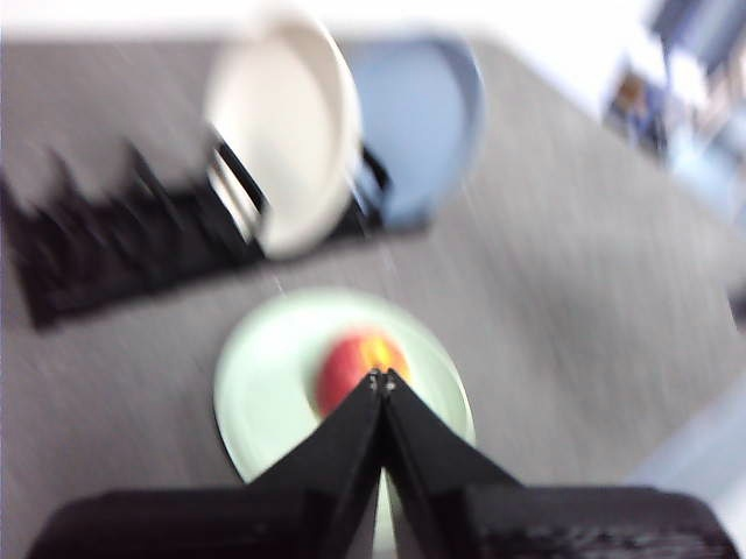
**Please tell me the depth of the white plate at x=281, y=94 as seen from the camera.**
19.9 inches.

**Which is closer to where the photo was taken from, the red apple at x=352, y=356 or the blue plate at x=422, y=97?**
The red apple.

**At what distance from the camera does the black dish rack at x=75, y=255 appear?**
17.0 inches.

